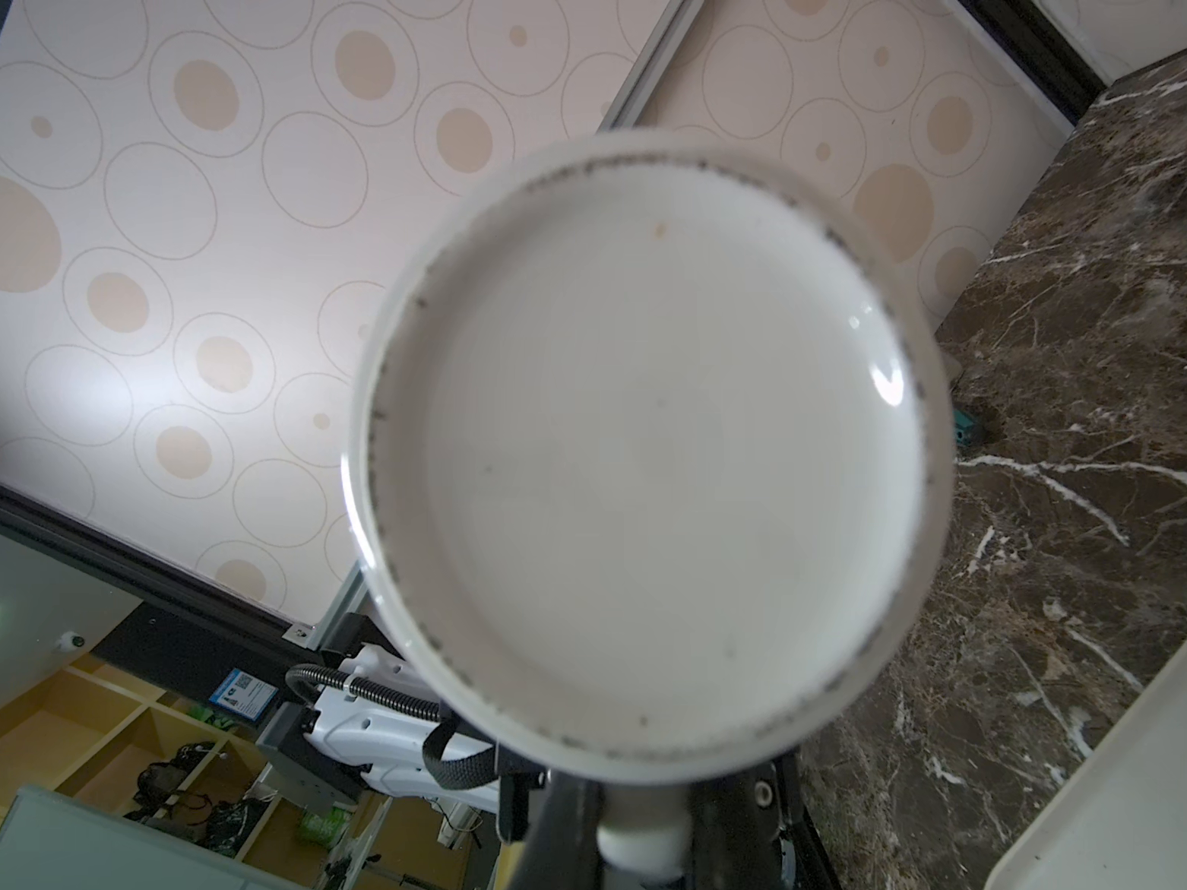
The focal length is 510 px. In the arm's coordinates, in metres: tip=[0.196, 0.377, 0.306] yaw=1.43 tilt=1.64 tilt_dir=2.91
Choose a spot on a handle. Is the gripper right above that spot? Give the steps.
Handle: at (642, 841)
Where the gripper would land: below the picture
Gap right in the picture ≈ 0.006 m
Gap up in the picture ≈ -0.022 m (measured in the arm's xy plane; from this camera angle, the point appears above the landing spot)
Picture right, in the arm's axes = (cos(yaw), sin(yaw)) = (cos(1.43), sin(1.43)) = (0.140, 0.990)
Picture up, in the arm's axes = (-sin(yaw), cos(yaw)) = (-0.990, 0.140)
Move = gap right × picture right + gap up × picture up = 0.006 × (0.140, 0.990) + (-0.022) × (-0.990, 0.140) = (0.023, 0.003) m
Goal = tip + move = (0.196, 0.377) + (0.023, 0.003) = (0.219, 0.380) m
Distance to move = √(0.023² + 0.003²) = 0.023 m
Lined up (within 0.02 m)? 0.023 ≥ 0.02, so no
